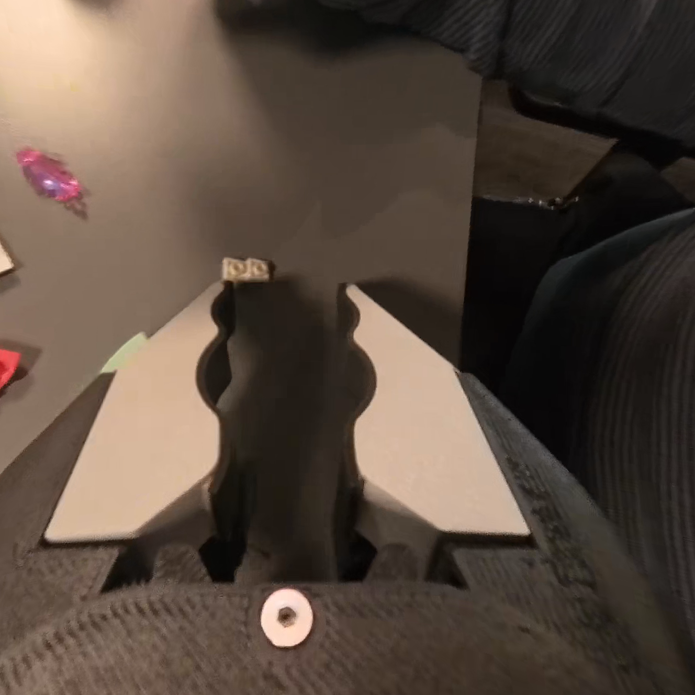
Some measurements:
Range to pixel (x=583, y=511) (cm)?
It's roughly 7.3cm from the lens.
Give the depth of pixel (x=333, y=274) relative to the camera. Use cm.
Depth: 16.6cm.
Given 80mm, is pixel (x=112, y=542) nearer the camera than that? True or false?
True.
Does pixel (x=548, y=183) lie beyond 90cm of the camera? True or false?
True.
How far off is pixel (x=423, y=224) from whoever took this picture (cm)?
It's about 18.4cm away.
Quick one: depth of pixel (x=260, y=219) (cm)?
It's 16.3cm away.
